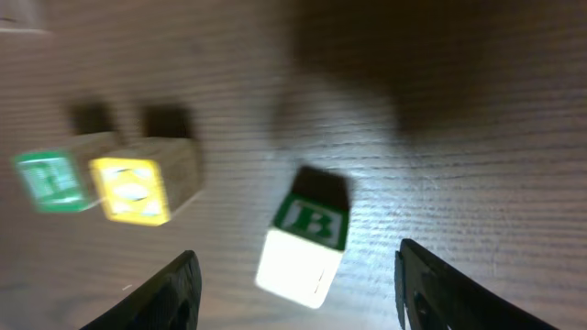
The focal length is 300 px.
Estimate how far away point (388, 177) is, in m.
0.125
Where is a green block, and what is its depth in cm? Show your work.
Pixel: (313, 220)
Opposite edges: (279, 209), (346, 231)
Apparent size = √((346 − 279)² + (231 − 209)²) = 71 px
Real size ≈ 2.9 cm
Distance = focal length × real size ÷ apparent size = 300 × 2.9 ÷ 71 = 12.3 cm
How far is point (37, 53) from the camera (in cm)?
14.8
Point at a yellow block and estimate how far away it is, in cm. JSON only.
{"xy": [127, 178], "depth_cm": 12.3}
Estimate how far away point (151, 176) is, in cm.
11.9
